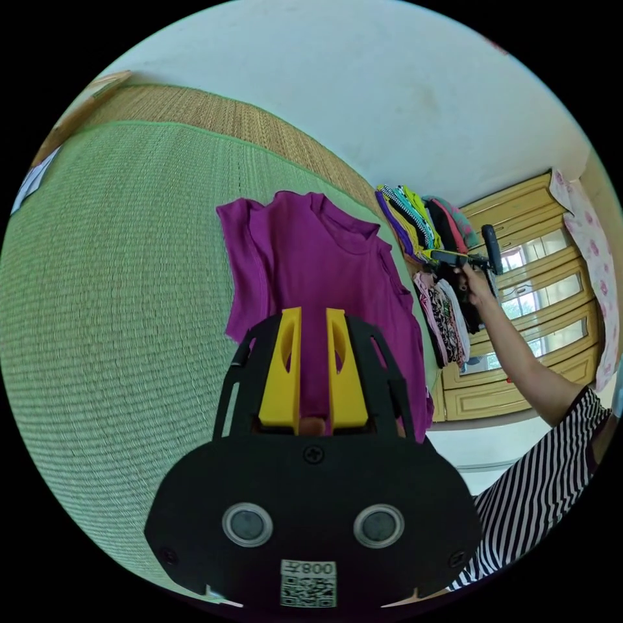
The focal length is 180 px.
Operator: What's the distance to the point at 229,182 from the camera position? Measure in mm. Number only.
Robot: 207
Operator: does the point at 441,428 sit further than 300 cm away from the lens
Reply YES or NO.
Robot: NO
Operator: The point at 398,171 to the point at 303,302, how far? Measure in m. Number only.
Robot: 0.909
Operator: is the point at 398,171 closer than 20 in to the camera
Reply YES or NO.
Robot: NO
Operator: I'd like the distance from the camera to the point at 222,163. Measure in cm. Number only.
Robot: 20.4
